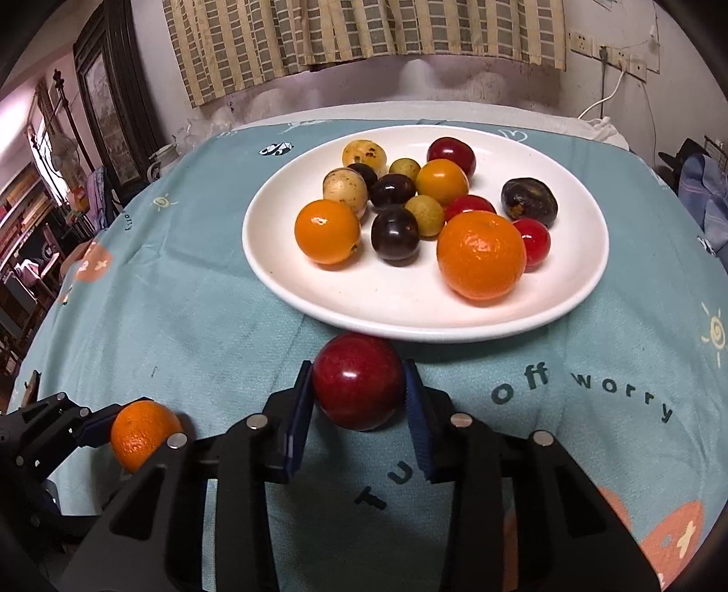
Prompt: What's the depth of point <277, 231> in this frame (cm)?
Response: 18.8 centimetres

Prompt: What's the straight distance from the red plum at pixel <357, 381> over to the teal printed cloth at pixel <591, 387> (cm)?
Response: 11.5 centimetres

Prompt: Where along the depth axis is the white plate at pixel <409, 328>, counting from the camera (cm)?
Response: 10.0 centimetres

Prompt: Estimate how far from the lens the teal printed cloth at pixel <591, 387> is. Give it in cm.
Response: 9.7 centimetres

